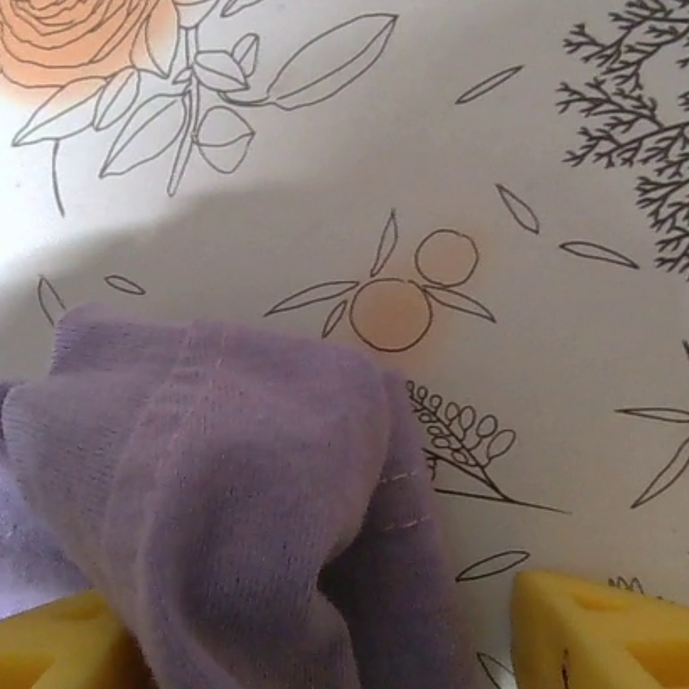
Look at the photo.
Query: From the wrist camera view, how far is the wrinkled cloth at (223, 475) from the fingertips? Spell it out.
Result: Three centimetres
